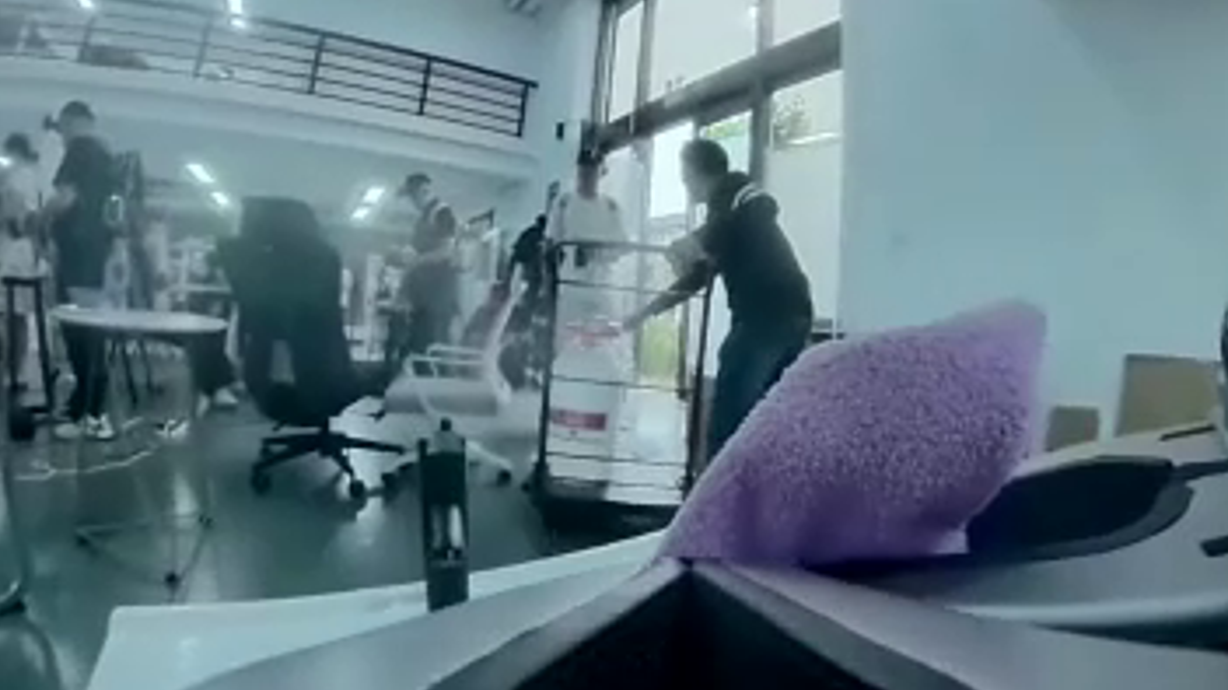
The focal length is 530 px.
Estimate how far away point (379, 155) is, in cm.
495.6
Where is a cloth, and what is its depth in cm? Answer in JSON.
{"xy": [869, 436], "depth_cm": 9.4}
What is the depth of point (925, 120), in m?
2.45
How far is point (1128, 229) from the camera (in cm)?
174.4
